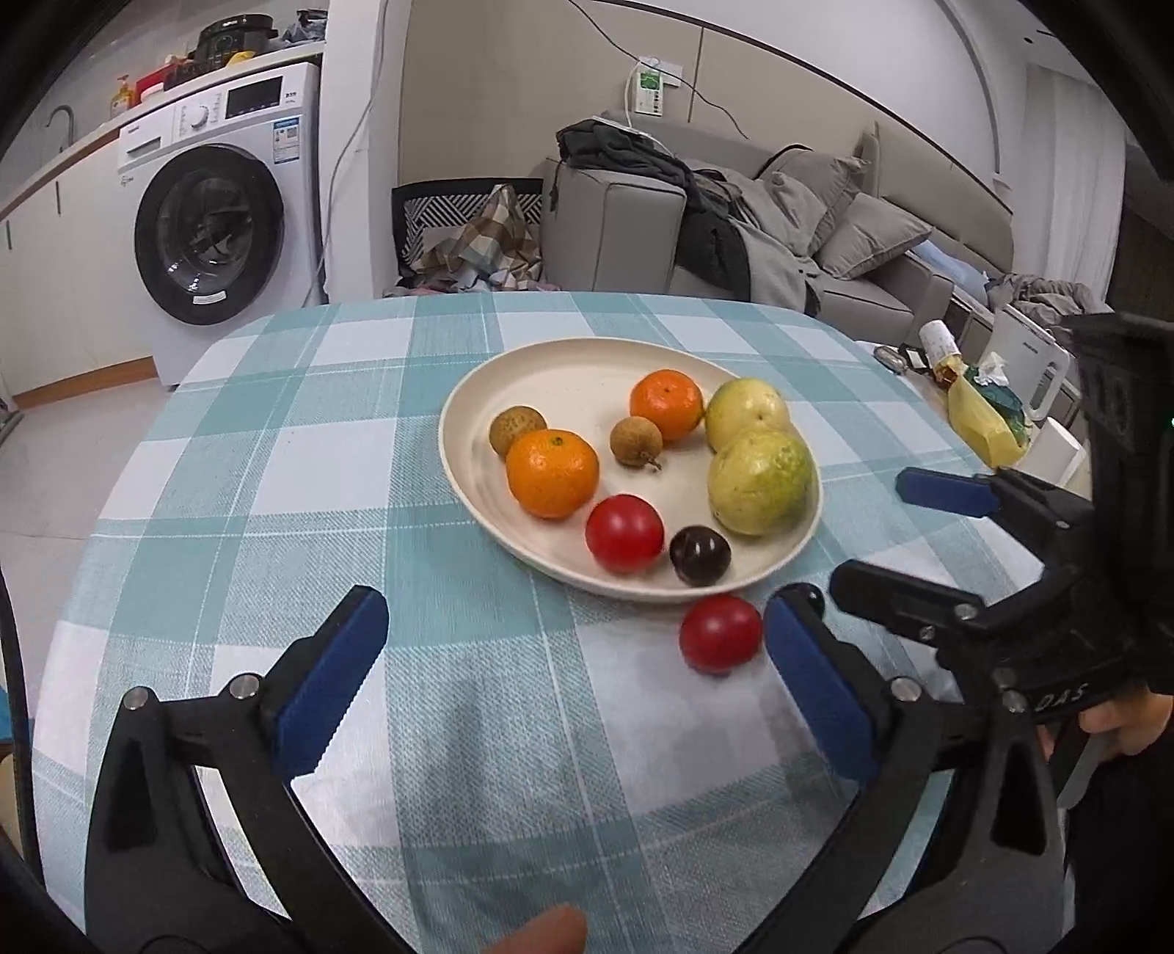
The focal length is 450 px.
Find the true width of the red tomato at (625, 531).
2.9 centimeters
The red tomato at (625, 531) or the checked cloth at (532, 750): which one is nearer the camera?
The checked cloth
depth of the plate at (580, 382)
28.5 centimeters
